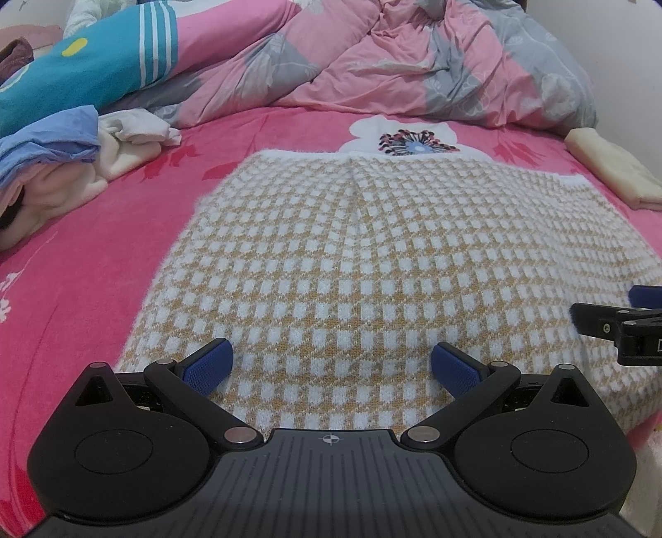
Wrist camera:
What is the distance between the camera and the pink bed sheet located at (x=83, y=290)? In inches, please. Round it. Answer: It's about 8in away.
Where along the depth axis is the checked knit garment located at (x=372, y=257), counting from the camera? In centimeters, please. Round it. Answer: About 18cm from the camera.
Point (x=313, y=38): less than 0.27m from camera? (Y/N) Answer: N.
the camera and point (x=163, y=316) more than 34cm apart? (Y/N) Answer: N.
